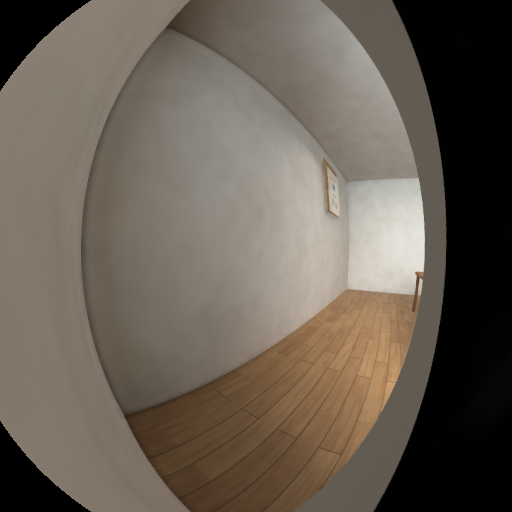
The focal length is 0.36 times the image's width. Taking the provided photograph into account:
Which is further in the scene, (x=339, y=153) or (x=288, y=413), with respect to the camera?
(x=339, y=153)

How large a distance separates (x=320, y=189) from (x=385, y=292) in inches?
129.33

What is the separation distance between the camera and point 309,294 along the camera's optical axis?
97.85 inches

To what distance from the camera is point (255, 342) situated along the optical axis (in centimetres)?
159.6

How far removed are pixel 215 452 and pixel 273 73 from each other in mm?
3145

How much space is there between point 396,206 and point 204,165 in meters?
4.733

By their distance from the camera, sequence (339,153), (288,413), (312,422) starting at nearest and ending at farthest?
1. (312,422)
2. (288,413)
3. (339,153)

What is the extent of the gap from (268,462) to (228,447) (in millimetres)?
230

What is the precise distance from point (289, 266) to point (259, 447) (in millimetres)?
1707

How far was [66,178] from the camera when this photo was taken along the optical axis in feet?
0.622

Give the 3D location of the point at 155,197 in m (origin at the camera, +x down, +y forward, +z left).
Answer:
(-0.323, 0.873, 0.555)

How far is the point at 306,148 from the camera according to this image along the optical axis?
2.353 m

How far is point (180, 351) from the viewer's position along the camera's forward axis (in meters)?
1.008

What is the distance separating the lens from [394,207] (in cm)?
366.2

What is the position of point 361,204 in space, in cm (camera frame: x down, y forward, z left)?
(-139.0, 425.7, -284.8)

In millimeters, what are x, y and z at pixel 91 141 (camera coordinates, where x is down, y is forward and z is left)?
(-393, 356, 564)

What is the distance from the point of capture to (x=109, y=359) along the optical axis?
650mm

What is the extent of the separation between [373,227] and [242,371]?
4541 mm

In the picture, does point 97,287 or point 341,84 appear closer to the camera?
point 97,287

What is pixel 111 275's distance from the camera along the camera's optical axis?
27.87 inches

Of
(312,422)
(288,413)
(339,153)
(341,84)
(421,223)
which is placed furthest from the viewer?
(421,223)

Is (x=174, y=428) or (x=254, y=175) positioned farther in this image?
(x=254, y=175)

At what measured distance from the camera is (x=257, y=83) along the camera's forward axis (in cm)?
145.2
